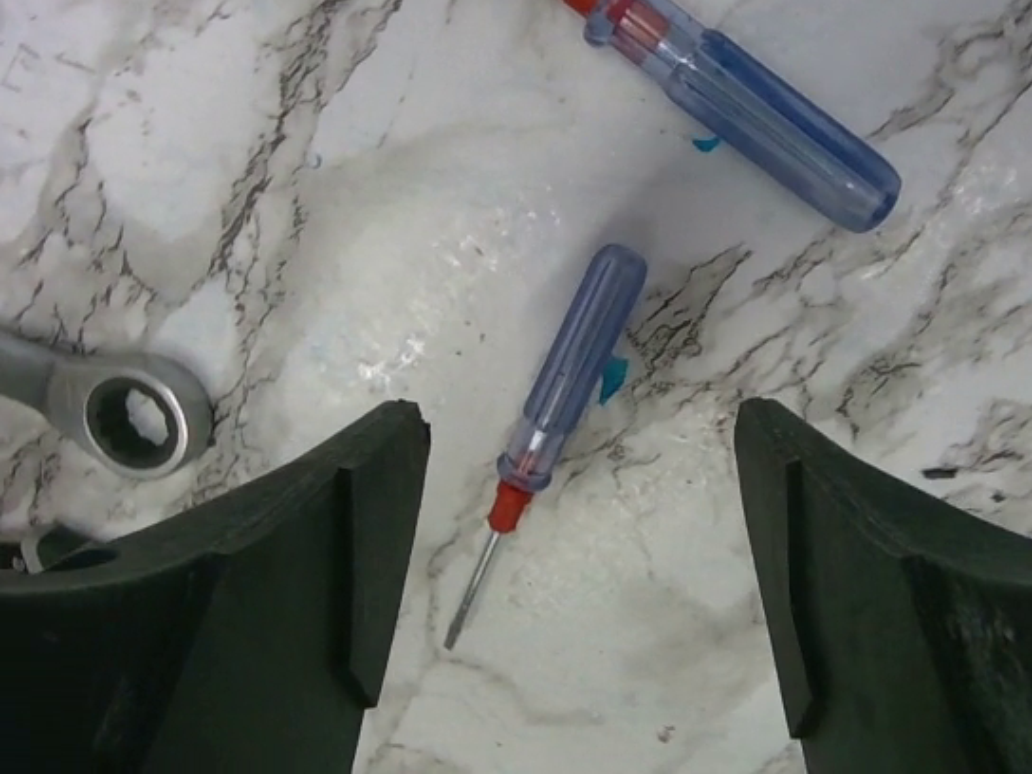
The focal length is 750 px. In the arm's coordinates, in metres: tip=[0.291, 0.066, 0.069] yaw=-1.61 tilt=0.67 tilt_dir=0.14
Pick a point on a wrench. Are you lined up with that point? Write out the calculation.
Wrench: pixel (82, 393)
Spot straight below the gripper: (615, 358)
Error right in the image ≈ -0.155 m
Error up in the image ≈ -0.012 m
Image right, in the arm's axes = (cos(yaw), sin(yaw)) = (cos(-1.61), sin(-1.61)) = (-0.039, -0.999)
Image up, in the arm's axes = (-sin(yaw), cos(yaw)) = (0.999, -0.039)
Move = error right × image right + error up × image up = -0.155 × (-0.039, -0.999) + (-0.012) × (0.999, -0.039) = (-0.006, 0.155) m
New position = tip + move = (0.291, 0.066) + (-0.006, 0.155) = (0.285, 0.221) m
Length of the move = √((-0.006)² + 0.155²) = 0.155 m
Lined up (within 0.02 m)? 0.155 ≥ 0.02, so no
